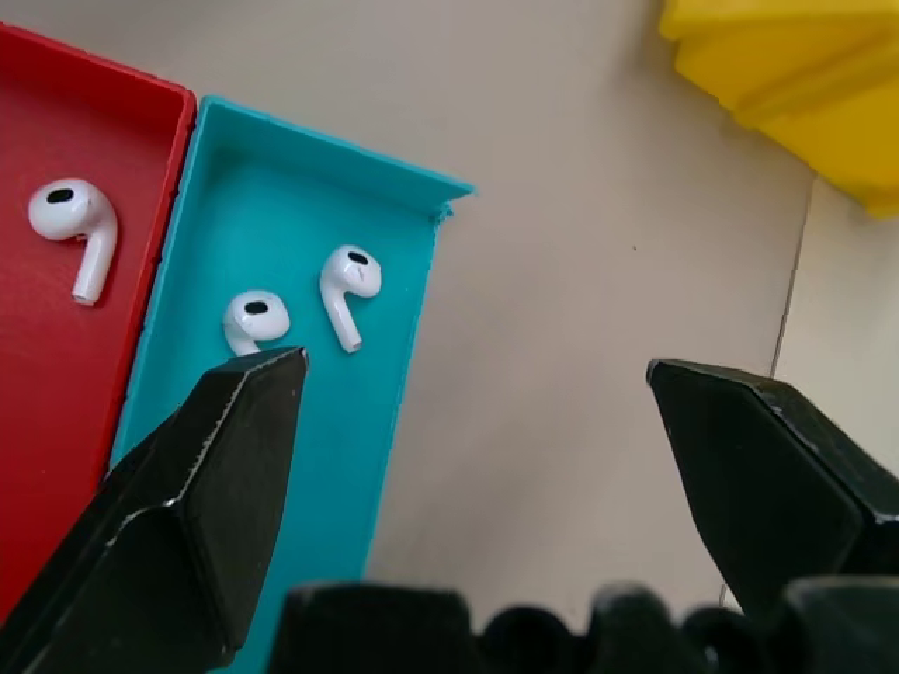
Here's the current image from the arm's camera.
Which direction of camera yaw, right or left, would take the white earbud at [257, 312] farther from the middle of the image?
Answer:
right
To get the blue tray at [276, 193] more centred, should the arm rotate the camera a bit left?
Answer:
yes
